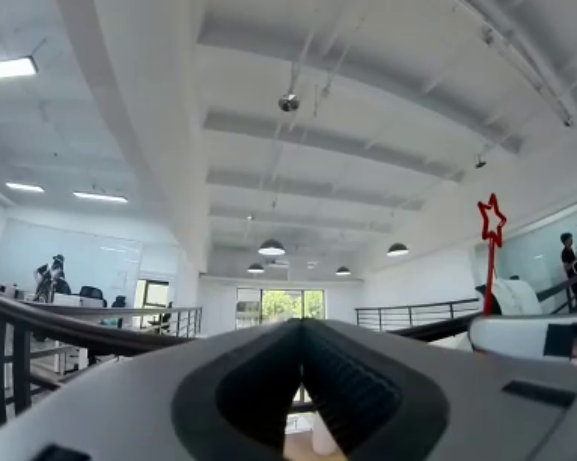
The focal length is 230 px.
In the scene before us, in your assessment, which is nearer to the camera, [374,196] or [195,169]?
[195,169]

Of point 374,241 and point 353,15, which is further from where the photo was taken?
point 374,241

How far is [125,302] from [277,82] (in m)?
5.15

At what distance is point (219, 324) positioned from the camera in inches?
232.16

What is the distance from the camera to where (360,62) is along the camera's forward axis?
2.12m

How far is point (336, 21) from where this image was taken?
1.68 meters

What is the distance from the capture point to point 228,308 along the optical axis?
604.0 cm

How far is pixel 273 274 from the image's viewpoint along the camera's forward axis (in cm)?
645.2

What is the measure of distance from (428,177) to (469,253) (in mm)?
2240

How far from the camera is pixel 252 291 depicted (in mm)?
6276

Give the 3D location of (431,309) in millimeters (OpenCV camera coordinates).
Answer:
(3674, 2137, 5233)

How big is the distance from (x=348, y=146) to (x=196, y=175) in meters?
2.65

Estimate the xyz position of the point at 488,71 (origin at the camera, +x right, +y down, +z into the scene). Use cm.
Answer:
(256.5, -195.7, 186.9)

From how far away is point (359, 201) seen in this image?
512.2 cm

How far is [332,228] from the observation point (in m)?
5.89

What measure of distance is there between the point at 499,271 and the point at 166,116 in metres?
7.62

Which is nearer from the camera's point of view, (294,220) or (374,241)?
(294,220)
